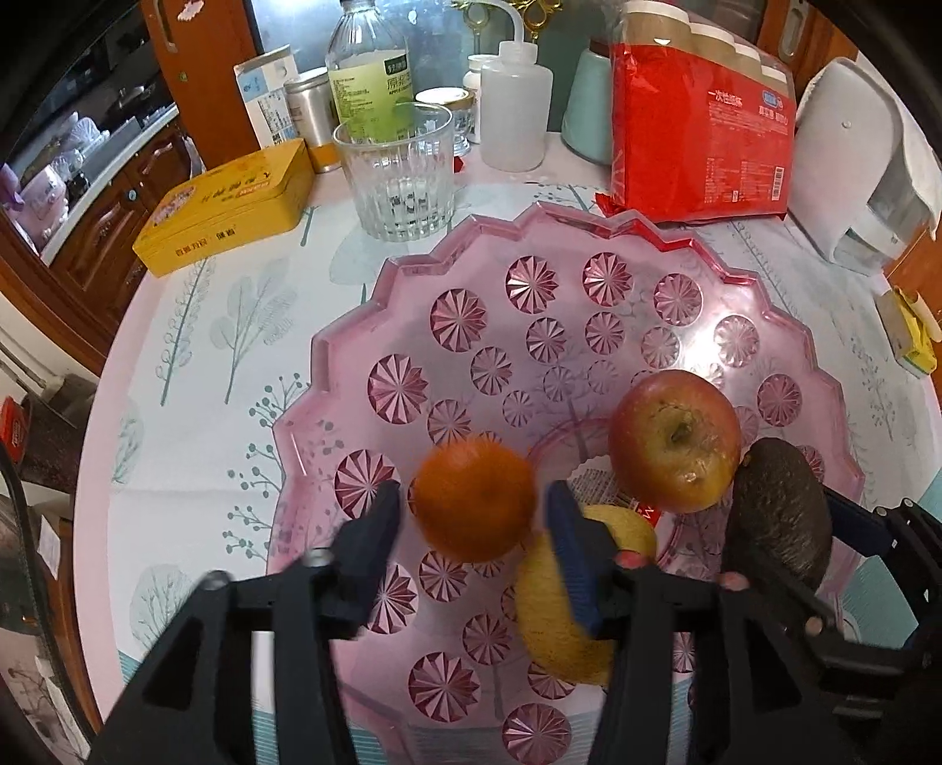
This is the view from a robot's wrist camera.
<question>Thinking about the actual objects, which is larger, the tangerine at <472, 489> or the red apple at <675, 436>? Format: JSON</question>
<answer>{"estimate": "red apple"}</answer>
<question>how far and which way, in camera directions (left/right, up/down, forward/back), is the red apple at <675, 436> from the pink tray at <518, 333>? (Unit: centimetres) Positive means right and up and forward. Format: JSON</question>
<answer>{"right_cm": 5.8, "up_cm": -4.8, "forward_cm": -5.1}</answer>
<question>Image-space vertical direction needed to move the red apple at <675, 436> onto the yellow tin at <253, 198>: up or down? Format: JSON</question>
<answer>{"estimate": "up"}</answer>
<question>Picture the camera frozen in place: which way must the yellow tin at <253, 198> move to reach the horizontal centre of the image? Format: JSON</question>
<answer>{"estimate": "right"}</answer>
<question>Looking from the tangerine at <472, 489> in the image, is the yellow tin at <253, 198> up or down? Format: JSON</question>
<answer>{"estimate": "up"}</answer>
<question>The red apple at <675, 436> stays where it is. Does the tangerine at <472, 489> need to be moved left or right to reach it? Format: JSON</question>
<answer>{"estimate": "right"}</answer>
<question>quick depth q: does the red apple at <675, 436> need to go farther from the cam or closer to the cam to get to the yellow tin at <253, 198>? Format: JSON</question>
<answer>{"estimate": "farther"}</answer>
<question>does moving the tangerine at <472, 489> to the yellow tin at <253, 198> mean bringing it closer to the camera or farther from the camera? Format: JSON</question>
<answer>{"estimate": "farther"}</answer>
